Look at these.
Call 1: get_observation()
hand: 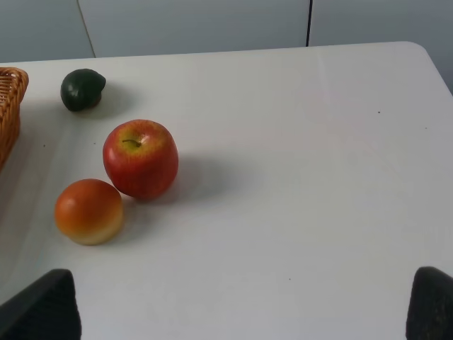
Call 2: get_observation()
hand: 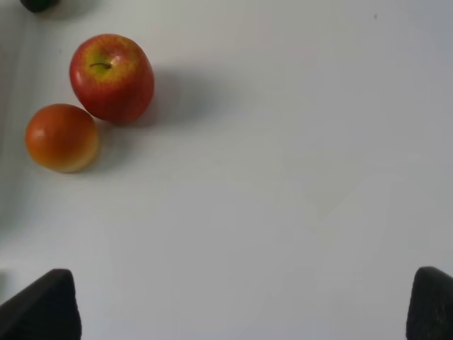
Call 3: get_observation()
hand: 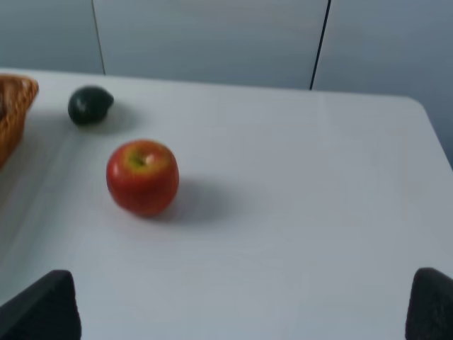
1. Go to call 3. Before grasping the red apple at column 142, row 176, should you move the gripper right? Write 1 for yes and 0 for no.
0
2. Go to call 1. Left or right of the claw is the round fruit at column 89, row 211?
left
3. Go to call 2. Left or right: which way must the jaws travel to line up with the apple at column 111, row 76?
left
